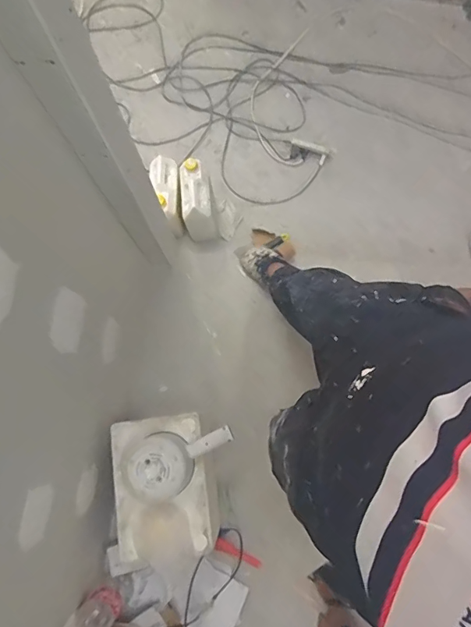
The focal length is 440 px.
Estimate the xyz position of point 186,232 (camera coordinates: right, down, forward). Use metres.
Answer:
(-0.167, -0.279, 1.507)

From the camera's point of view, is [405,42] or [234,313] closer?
[234,313]

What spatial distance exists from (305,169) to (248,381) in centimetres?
81.2

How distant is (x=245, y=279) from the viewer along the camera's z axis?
1.523 metres

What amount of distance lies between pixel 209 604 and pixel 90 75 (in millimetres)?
1424

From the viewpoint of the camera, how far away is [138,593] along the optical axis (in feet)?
4.277

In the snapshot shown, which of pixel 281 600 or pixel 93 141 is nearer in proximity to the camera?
pixel 93 141

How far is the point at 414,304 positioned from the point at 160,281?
97.1 centimetres

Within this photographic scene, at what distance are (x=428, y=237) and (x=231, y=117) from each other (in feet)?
2.829

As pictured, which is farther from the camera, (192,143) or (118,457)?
(192,143)

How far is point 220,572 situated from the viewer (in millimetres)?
1354

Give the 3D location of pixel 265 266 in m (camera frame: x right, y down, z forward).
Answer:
(0.100, -0.157, 1.444)

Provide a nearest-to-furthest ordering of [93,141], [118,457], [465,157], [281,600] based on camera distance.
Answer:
[93,141]
[118,457]
[281,600]
[465,157]

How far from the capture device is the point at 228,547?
4.402 ft

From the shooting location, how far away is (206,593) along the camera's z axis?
1337mm

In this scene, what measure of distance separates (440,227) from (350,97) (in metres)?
0.611

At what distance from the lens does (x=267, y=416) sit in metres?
1.412

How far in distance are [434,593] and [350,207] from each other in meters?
1.491

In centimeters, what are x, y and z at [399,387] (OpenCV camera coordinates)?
(14.9, 6.7, 39.2)

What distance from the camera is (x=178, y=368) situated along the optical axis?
144.0 centimetres

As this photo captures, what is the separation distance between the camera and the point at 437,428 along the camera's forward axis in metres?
0.315

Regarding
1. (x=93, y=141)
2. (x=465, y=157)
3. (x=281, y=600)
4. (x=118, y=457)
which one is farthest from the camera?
(x=465, y=157)

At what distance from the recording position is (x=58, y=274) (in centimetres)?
119.1
